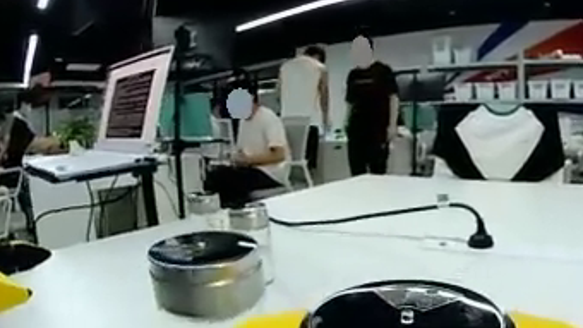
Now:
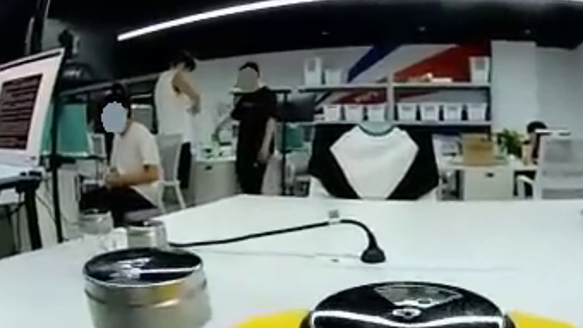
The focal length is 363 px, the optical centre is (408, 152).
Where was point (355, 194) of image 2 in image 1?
[480, 175]
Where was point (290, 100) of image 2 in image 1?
[420, 80]
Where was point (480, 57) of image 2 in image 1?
out of view
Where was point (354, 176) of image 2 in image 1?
[478, 156]
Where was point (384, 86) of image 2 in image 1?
[515, 64]
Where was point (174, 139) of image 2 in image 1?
[301, 121]
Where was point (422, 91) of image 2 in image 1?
[552, 69]
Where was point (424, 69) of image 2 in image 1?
[553, 46]
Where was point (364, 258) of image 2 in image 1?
[471, 243]
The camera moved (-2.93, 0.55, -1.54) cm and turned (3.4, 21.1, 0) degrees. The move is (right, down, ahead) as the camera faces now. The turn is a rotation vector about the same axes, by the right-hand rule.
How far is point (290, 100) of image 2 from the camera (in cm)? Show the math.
In image 1: (420, 80)
Lens distortion: small
Without the rotation = (420, 80) rotated by (-3.4, -21.1, 0) degrees = (282, 99)
Disparity in x = 282 - 290 = -8 px, too small to triangulate
Estimated depth: about 376.9 cm
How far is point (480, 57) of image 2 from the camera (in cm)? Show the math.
In image 1: out of view, so can't triangulate
Estimated depth: about 483.2 cm
